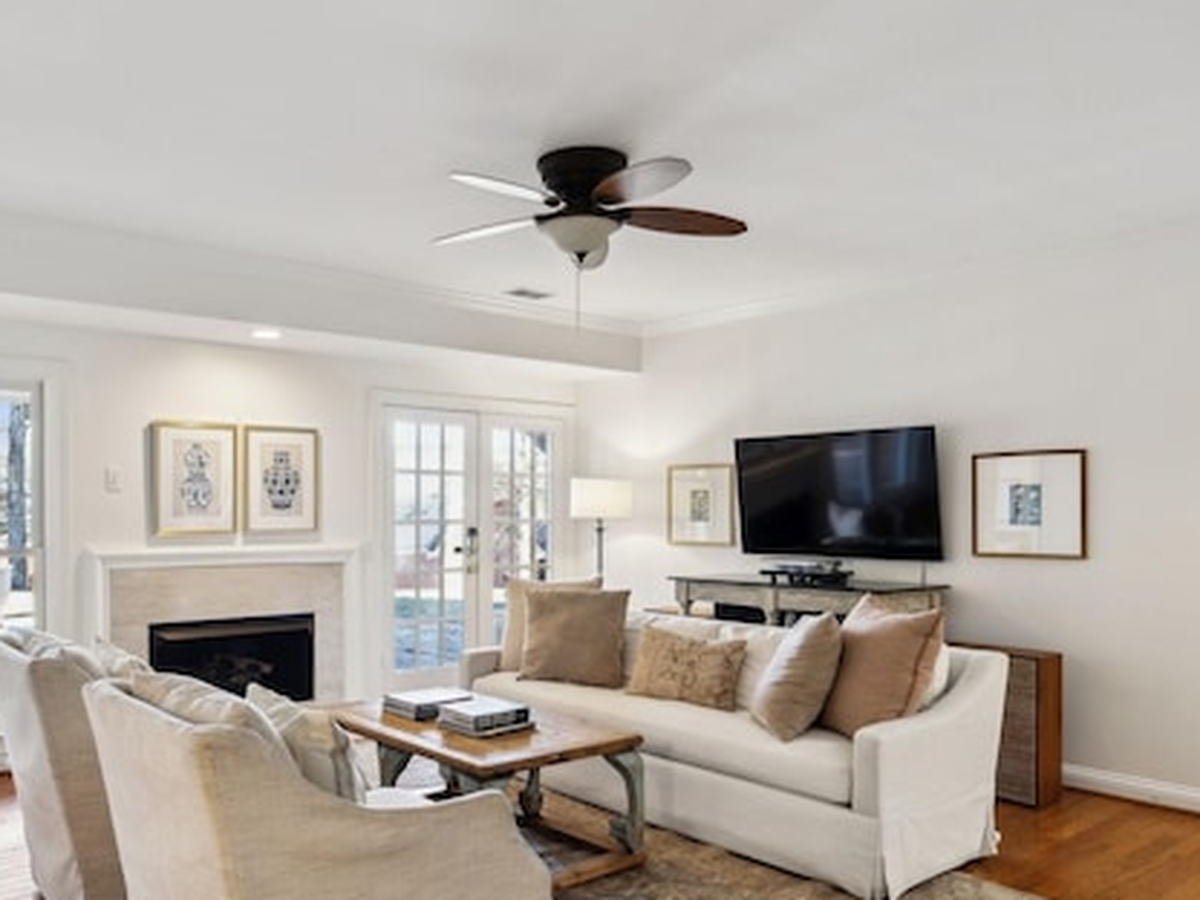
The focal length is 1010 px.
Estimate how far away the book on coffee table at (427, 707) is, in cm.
395.3
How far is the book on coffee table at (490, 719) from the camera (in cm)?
368.6
